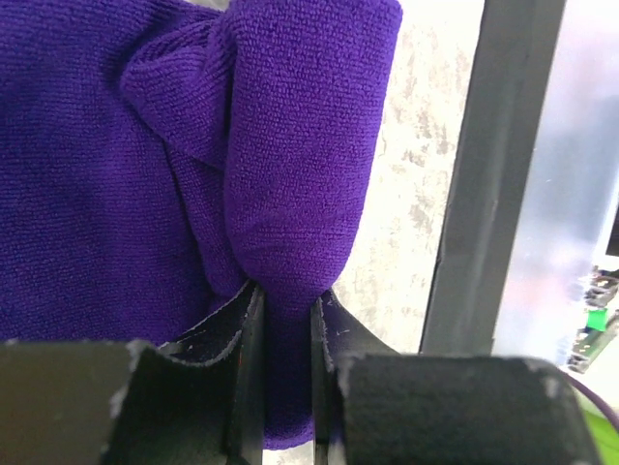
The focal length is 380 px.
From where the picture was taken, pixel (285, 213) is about 11.3 cm away.
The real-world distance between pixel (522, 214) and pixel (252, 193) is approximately 30.8 cm.
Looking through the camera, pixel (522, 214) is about 33.7 cm away.
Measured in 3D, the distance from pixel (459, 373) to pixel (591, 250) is 67.7 cm.
